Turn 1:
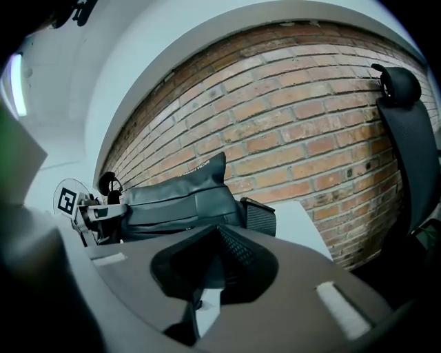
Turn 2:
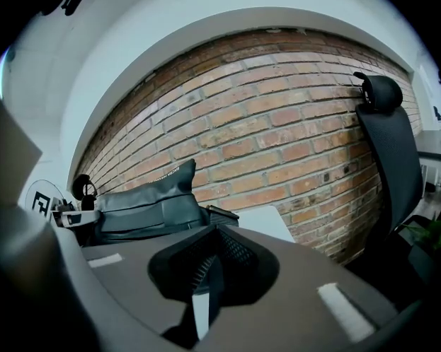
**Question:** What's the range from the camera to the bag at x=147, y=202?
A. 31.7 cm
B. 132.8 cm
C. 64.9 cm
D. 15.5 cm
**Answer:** D.

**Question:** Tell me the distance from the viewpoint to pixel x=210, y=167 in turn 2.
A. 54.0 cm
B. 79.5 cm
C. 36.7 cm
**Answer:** C.

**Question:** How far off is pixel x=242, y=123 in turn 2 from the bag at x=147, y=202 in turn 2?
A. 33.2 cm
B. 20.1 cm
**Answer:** A.

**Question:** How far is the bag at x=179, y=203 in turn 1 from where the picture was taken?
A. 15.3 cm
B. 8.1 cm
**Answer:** A.

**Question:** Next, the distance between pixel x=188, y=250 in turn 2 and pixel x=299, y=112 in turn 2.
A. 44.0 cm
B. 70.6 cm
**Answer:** A.

